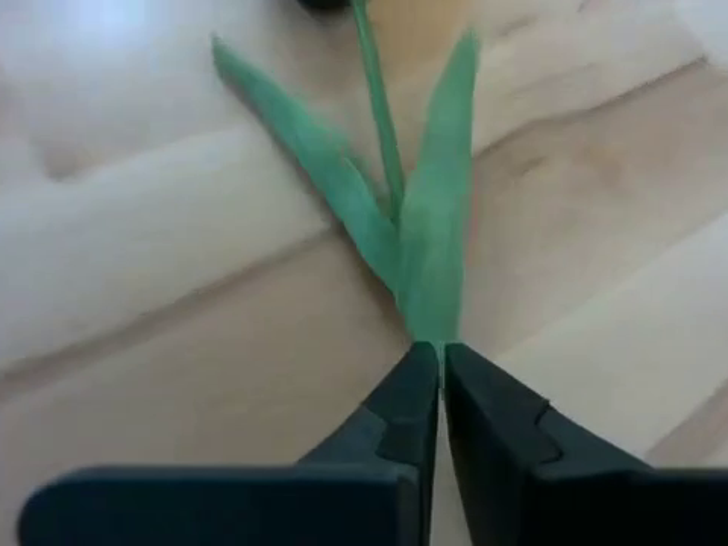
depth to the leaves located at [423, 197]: 14 centimeters
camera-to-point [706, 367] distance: 14 centimeters
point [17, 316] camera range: 11 centimeters
